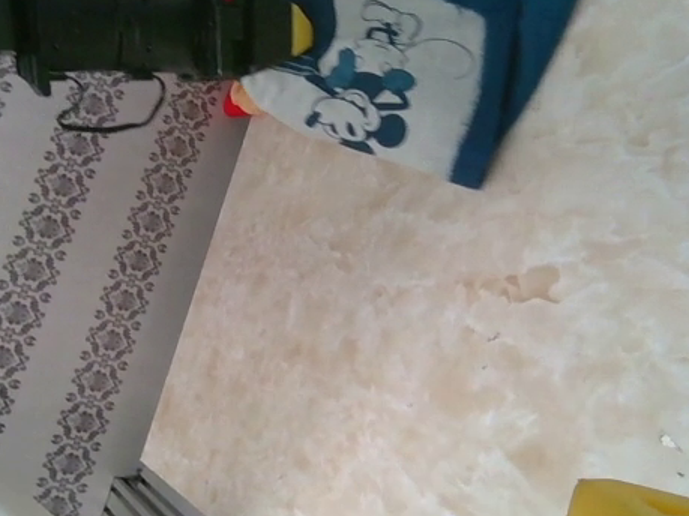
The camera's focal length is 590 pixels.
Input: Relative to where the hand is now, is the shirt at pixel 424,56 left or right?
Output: right
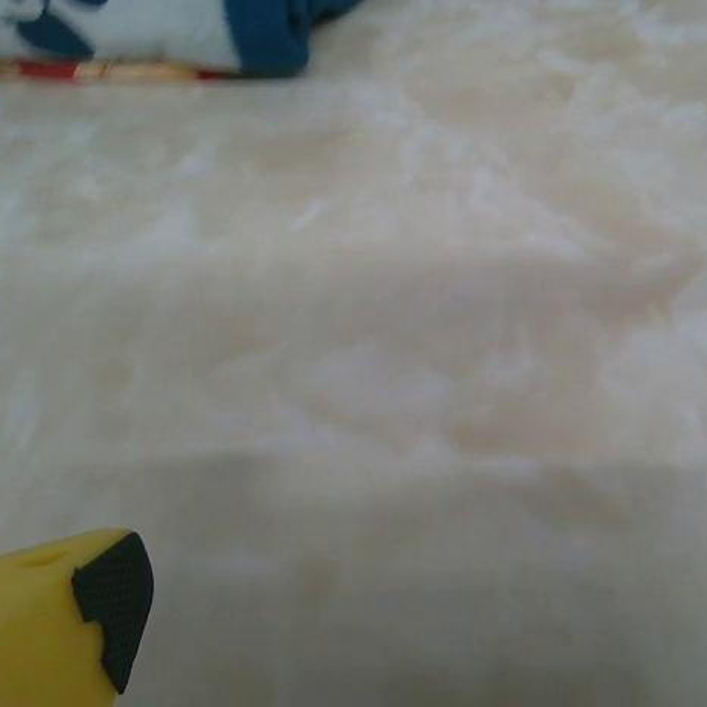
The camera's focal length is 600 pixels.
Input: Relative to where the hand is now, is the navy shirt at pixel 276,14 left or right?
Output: left
